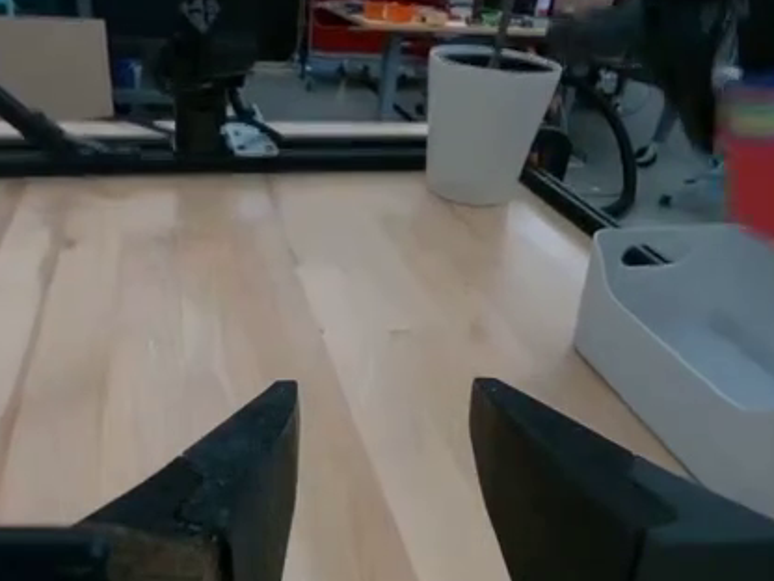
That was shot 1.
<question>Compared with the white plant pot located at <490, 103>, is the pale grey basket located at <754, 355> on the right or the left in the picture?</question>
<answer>Right</answer>
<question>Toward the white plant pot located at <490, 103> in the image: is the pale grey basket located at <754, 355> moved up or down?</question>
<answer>Up</answer>
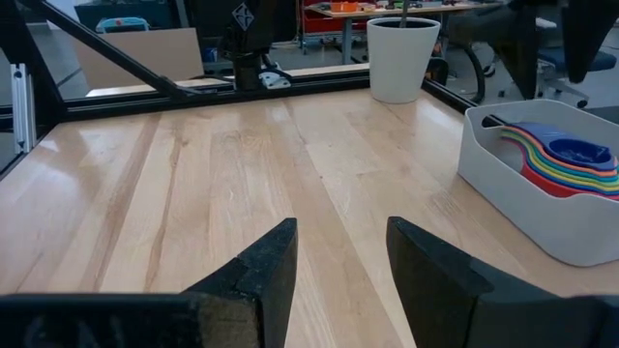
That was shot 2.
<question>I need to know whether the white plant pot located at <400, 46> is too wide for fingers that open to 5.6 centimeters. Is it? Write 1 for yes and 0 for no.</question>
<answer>1</answer>
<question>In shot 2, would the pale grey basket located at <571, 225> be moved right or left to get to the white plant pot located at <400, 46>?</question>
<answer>Left</answer>
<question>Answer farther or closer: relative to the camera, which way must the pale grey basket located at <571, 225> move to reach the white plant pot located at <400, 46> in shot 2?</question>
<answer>Farther</answer>
